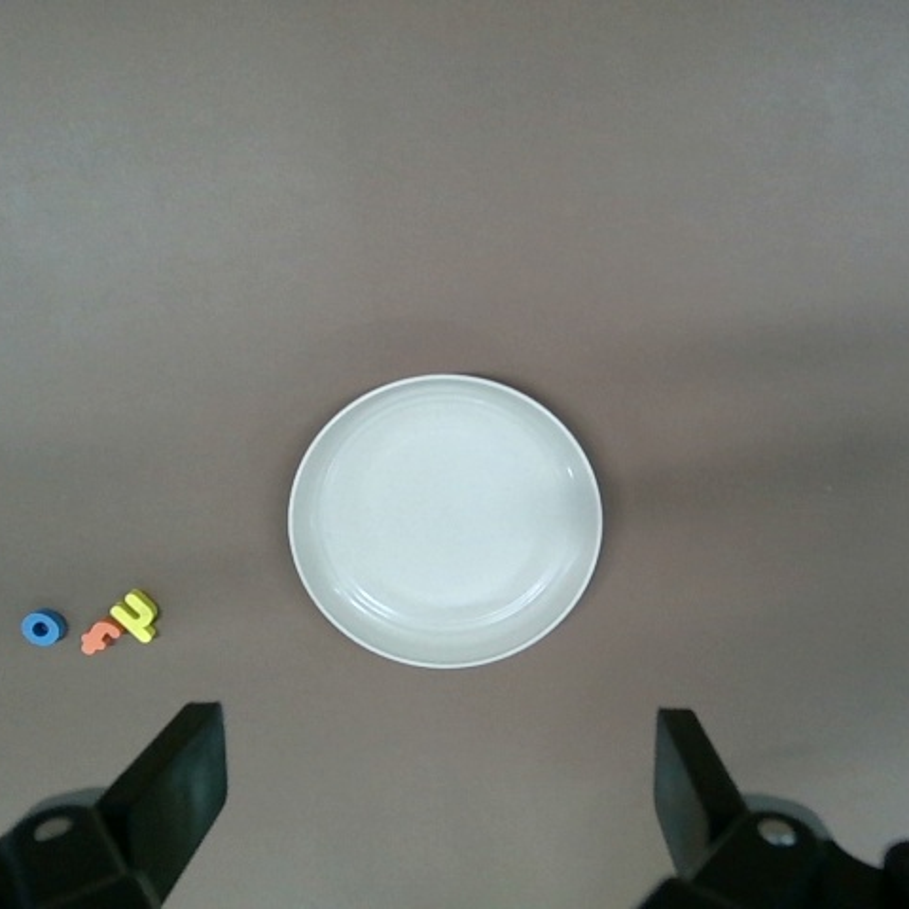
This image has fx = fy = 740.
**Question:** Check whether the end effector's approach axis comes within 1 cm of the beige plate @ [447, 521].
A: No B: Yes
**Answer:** A

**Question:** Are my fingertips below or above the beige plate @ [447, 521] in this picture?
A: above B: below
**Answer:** B

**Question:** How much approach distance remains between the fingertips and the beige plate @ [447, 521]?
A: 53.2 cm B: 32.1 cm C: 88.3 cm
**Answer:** B

